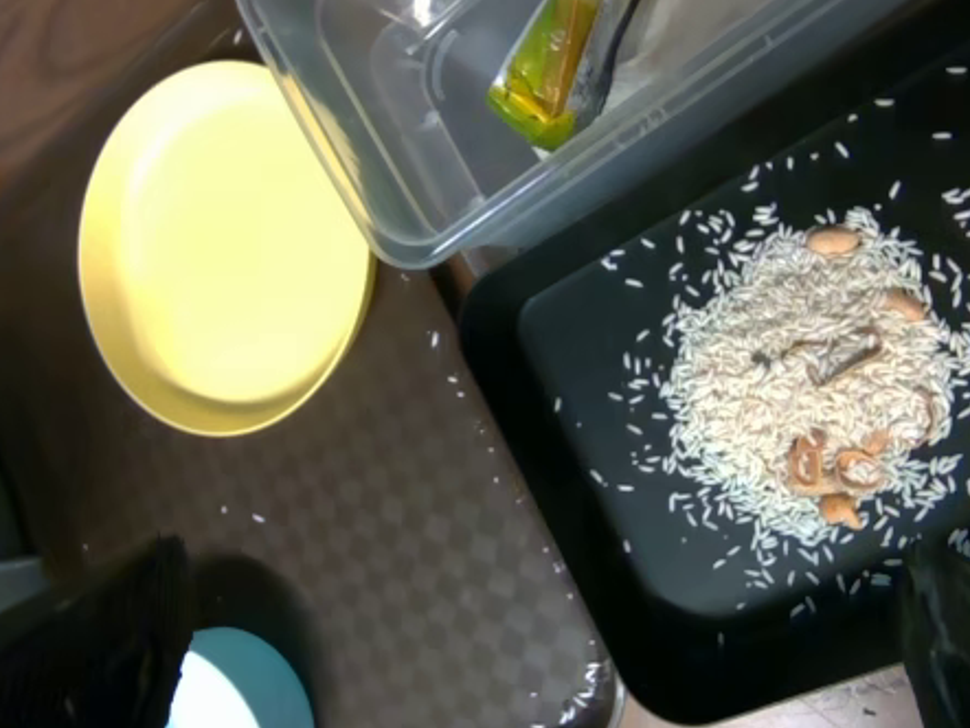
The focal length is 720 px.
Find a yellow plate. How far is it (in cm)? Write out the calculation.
Pixel: (227, 264)
Endpoints: (128, 113), (295, 407)
Span in pixels = sqrt((295 - 128)**2 + (407 - 113)**2) = 338 px
Actual span ~ 18.1 cm
Distance from the camera = focal length * actual span / span in pixels = 720 * 18.1 / 338 = 38.6 cm
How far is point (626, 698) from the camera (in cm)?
29.0
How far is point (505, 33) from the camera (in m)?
0.31
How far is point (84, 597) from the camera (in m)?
0.07
